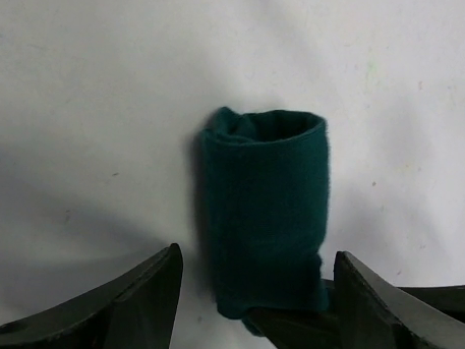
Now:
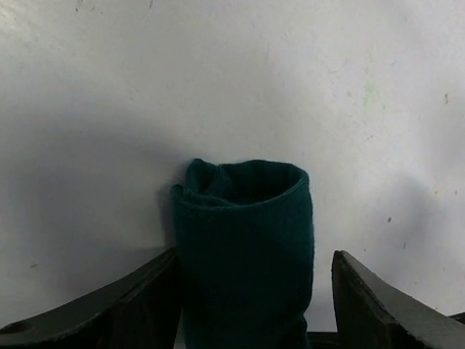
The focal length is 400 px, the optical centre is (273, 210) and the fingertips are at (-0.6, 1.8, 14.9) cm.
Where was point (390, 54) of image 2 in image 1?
[386, 39]
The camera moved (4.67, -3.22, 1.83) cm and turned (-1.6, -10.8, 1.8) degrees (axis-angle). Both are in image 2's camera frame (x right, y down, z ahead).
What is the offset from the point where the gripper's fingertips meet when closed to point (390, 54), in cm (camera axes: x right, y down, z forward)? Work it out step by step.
Same point in image 1: (386, 39)
Lens distortion: small
Without the rotation = (386, 39) rotated by (1.6, 10.8, -1.8) degrees = (469, 7)
Parallax in x = 469 - 390 = 79 px
Pixels from centre = 469 - 273 = 196 px
Depth = (focal length * move right - pixels from centre * move ahead) / parallax = (400 * 4.67 - 196 * 1.83) / 79 = (1868 - 358.68) / 79 = 1509.32 / 79 = 19.1 cm
Right of the camera = (x - centre x) * depth / focal length = (390 - 273) * 19.1 / 400 = 5.6 cm
Down from the camera = (y - centre y) * depth / focal length = (54 - 210) * 19.1 / 400 = -7.4 cm
Offset = (right, down, depth) - fingertips = (5.6, -7.4, 19.1) - (-0.6, 1.8, 14.9) = (6.2, -9.2, 4.2) cm
Would the fingertips close on that exact spot? no
